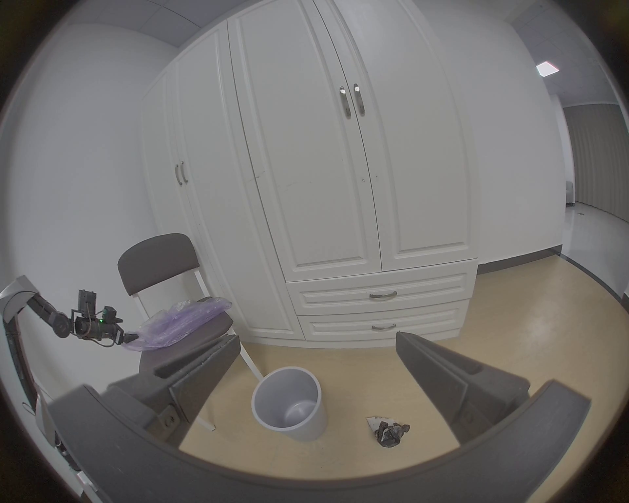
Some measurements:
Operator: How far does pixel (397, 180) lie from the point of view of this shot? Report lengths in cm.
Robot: 49.0 cm
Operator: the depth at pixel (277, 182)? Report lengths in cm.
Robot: 57.8 cm
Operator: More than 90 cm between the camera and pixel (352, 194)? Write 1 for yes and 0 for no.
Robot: 0
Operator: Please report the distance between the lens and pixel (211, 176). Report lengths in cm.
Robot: 62.2 cm
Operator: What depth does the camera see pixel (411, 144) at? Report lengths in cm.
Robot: 43.7 cm
